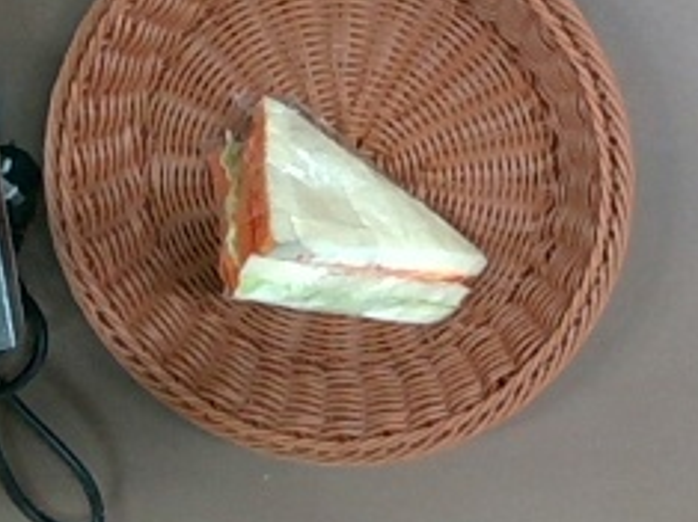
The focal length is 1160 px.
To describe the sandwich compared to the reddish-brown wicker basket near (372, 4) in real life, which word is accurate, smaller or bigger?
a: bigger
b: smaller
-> b
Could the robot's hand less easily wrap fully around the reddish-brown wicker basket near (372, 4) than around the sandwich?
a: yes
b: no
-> a
